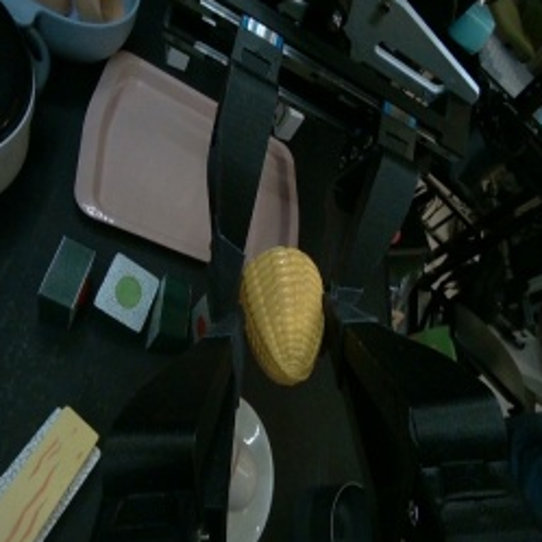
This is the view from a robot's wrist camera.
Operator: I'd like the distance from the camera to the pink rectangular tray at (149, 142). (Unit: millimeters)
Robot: 326
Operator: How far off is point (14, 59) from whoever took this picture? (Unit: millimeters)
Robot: 221
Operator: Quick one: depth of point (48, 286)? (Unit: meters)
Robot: 0.216
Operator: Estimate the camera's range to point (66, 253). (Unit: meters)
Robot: 0.227
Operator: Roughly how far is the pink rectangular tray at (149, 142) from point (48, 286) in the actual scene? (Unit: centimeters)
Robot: 15.0
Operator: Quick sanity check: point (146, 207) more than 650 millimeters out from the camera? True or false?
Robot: false
